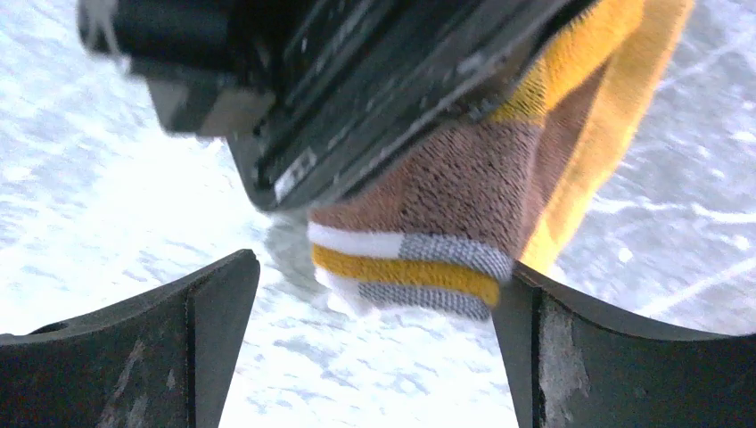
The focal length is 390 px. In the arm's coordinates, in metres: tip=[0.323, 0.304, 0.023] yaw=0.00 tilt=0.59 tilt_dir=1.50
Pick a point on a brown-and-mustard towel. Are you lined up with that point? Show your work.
Brown-and-mustard towel: at (479, 205)
Spot straight below the gripper: (370, 260)
Offset right in the picture ≈ 0.029 m
Offset up in the picture ≈ 0.032 m
Picture right, in the arm's axes = (cos(yaw), sin(yaw)) = (cos(0.00), sin(0.00)) = (1.000, 0.000)
Picture up, in the arm's axes = (-sin(yaw), cos(yaw)) = (0.000, 1.000)
Move = offset right × picture right + offset up × picture up = 0.029 × (1.000, 0.000) + 0.032 × (0.000, 1.000) = (0.029, 0.032) m
Target = tip + move = (0.323, 0.304) + (0.029, 0.032) = (0.352, 0.336) m
Distance to move = √(0.029² + 0.032²) = 0.043 m
Lined up (within 0.02 m)? 0.043 ≥ 0.02, so no
